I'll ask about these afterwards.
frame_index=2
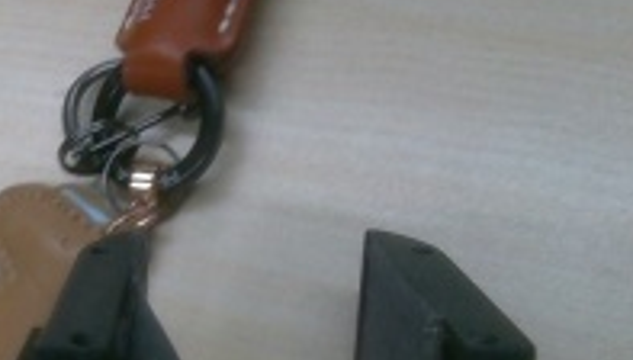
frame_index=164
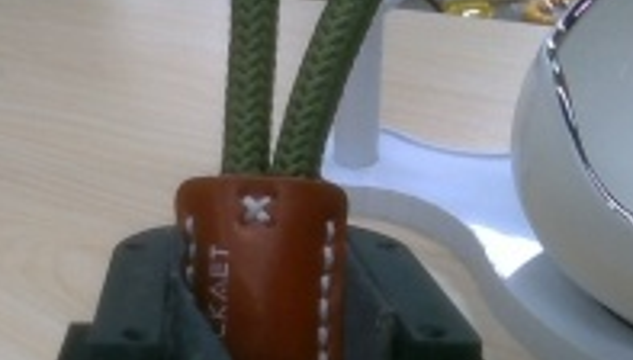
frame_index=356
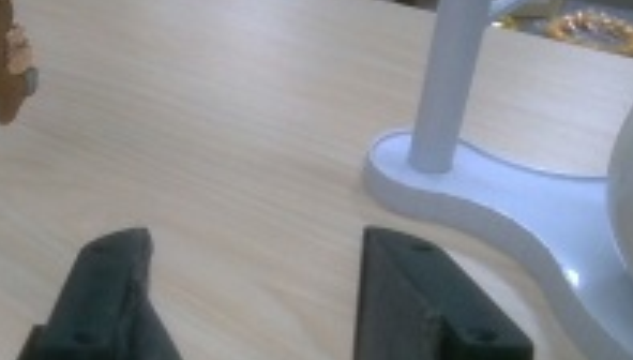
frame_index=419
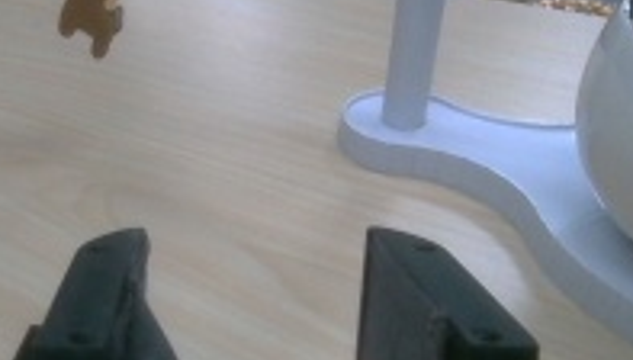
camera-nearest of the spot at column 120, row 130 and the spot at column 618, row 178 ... spot at column 618, row 178
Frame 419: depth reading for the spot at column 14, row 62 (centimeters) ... 40.6
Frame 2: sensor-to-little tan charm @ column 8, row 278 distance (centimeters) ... 12.5
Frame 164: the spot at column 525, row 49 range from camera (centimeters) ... 46.0
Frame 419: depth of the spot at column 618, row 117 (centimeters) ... 22.8
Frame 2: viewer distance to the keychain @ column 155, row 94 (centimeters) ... 13.1
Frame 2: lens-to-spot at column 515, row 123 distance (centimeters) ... 13.2
